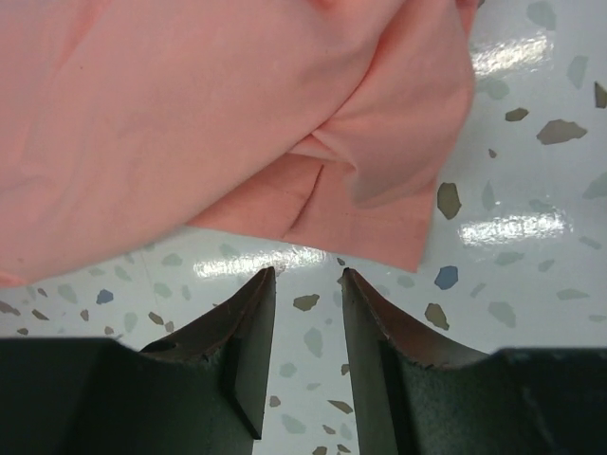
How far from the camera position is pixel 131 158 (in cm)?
20.1

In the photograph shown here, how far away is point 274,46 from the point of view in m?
0.15

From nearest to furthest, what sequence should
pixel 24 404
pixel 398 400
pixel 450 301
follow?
1. pixel 24 404
2. pixel 398 400
3. pixel 450 301

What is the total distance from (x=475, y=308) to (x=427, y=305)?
0.03 m

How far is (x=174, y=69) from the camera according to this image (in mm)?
170

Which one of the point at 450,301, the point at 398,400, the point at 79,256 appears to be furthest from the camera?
the point at 79,256

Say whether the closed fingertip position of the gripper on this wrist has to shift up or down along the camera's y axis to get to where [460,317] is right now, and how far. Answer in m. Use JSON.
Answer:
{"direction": "down", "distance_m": 0.032}

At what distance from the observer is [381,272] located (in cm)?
22.7

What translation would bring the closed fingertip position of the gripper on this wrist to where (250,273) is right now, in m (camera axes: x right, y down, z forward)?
(-0.039, 0.009, 0.102)

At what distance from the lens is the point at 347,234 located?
22.5 centimetres

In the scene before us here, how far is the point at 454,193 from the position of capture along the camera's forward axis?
0.668 feet

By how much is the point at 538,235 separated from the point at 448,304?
2.44 inches

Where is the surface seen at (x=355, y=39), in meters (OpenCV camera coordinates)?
(0.017, -0.074, 0.142)

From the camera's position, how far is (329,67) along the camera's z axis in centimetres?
14.6

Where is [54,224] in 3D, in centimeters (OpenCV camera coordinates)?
(-17.1, -0.6, 24.6)

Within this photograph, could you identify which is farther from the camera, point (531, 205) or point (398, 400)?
point (531, 205)

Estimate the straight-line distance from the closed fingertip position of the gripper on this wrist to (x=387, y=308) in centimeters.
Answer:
5.3

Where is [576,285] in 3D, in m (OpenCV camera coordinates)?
(0.143, 0.028, 0.199)

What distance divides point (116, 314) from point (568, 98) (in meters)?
0.33

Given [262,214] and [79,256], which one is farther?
[79,256]

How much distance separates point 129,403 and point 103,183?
0.21 meters

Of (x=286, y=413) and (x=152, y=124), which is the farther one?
(x=286, y=413)

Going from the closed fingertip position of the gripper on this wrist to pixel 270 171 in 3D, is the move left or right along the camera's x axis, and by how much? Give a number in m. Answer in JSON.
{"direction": "left", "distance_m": 0.022}

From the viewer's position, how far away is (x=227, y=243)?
0.25 m

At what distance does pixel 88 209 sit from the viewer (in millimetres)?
228

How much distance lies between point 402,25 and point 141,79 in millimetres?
124

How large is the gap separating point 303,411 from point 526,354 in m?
0.27
